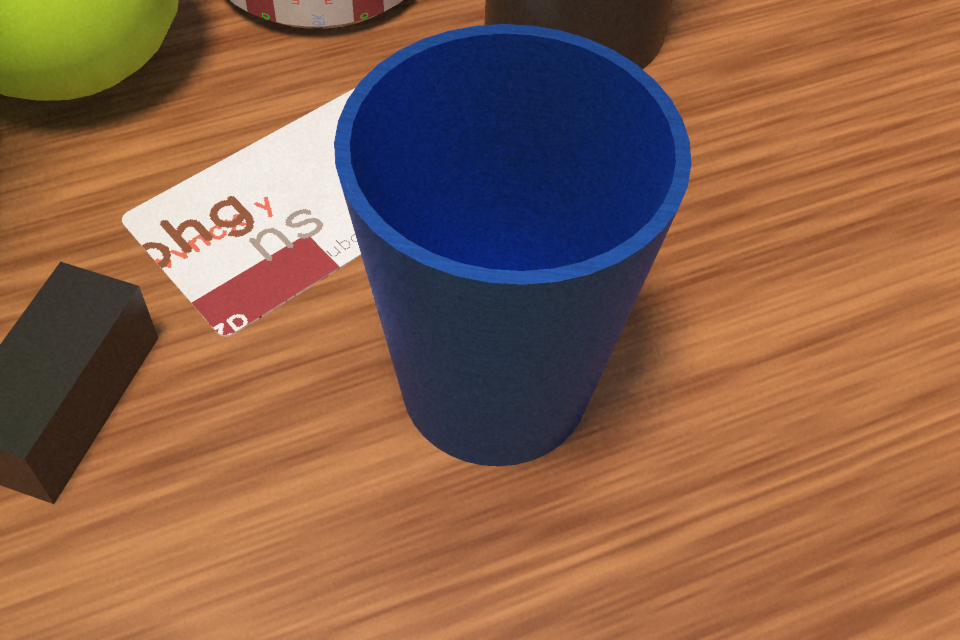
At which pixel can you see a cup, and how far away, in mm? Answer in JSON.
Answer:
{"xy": [514, 196], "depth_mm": 264}

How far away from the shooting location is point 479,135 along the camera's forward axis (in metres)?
0.25

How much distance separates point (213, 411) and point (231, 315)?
1.14 inches

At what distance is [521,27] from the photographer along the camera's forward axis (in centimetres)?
23.2

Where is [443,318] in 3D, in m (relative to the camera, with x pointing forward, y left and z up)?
(0.210, 0.007, 0.000)

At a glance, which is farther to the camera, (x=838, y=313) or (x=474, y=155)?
(x=838, y=313)

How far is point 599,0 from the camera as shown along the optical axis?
32.2 centimetres

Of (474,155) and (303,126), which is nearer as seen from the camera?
(474,155)

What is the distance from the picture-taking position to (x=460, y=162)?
0.25m

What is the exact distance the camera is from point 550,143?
25.0cm

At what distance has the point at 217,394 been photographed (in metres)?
0.28

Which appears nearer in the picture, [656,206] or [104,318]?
[656,206]

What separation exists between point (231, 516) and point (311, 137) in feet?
0.41

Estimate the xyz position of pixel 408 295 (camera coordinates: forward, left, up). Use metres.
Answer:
(0.210, 0.014, 0.005)

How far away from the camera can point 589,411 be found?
0.28 meters

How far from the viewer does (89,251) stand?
30.5 centimetres

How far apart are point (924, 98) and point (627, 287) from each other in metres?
0.19

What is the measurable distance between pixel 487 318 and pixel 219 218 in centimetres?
13.4
